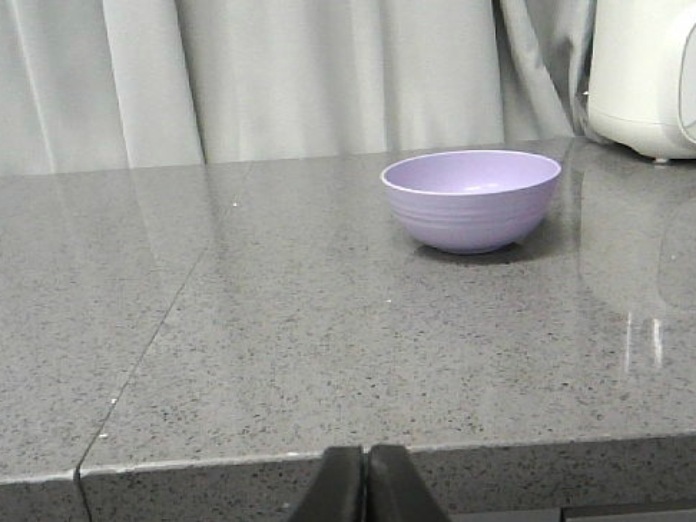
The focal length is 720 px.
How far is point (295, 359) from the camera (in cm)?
41.3
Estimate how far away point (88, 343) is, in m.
0.450
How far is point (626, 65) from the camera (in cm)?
74.3
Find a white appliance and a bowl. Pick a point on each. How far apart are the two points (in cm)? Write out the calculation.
White appliance: pixel (693, 77), depth ≈ 67.8 cm
Bowl: pixel (461, 200), depth ≈ 49.0 cm
Gap across the image ≈ 28.2 cm
Depth gap = 67.8 - 49.0 = 18.8 cm
Straight-line distance = √(gap across the image² + depth gap²) = √(28.2² + 18.8²) = 33.9 cm
